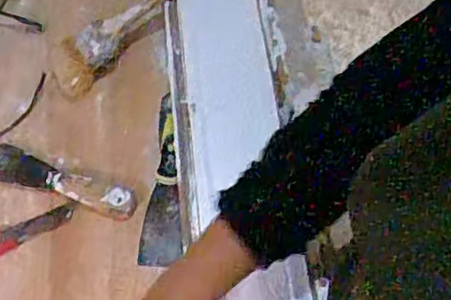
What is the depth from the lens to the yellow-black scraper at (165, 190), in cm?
64.2
